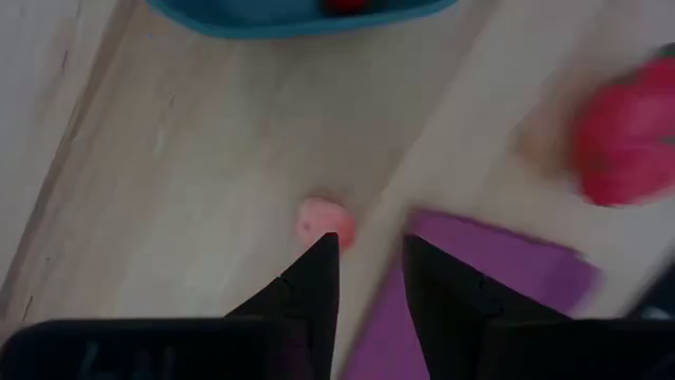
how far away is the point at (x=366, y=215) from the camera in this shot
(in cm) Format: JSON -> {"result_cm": 18.8}
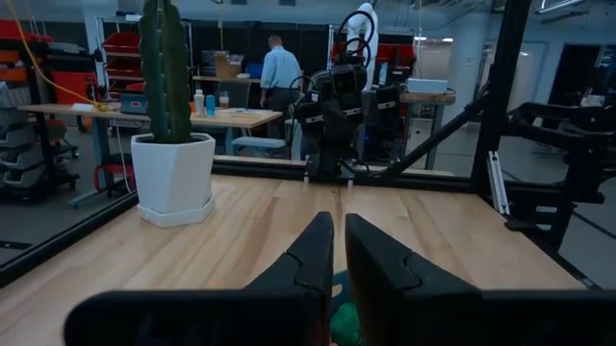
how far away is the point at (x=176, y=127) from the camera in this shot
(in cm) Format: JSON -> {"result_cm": 51.2}
